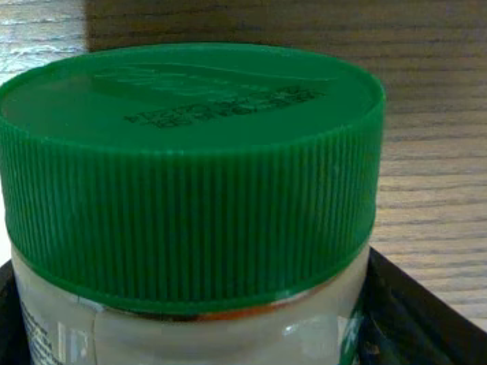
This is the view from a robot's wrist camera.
Compute the x-y correction (gripper frame, no approach) needed to point the gripper at the green lid at [190, 151]. -> Right 0.2 cm; up 4.5 cm.
